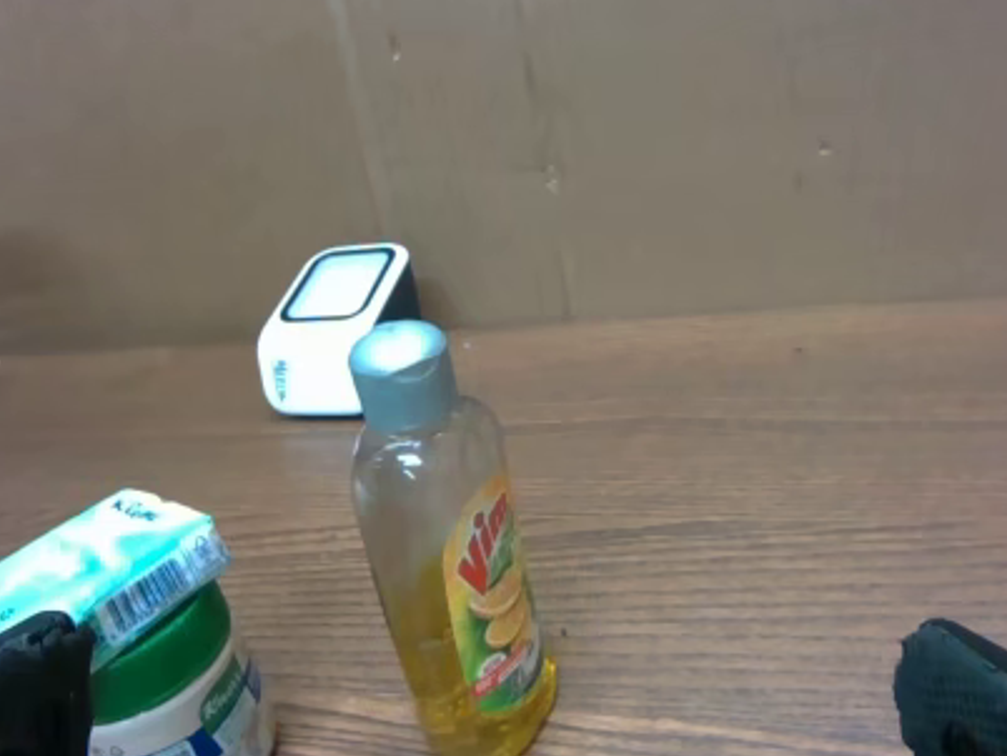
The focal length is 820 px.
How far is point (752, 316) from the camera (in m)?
0.599
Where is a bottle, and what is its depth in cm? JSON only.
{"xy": [434, 506], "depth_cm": 25.4}
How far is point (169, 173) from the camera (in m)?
0.697
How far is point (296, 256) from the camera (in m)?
0.697
